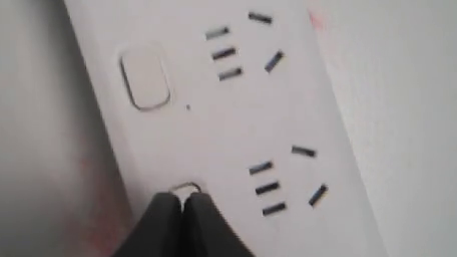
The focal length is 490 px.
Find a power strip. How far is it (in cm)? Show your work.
Location: (183, 1)
Endpoints: (115, 150), (329, 84)
Apparent size = sqrt((329 - 115)**2 + (150 - 84)**2) = 224 px
True size ~ 7.0 cm
Distance from the camera = focal length * true size / apparent size = 490 * 7.0 / 224 = 15.3 cm
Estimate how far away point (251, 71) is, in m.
0.152
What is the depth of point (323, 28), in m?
0.184
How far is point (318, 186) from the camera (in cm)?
15.3
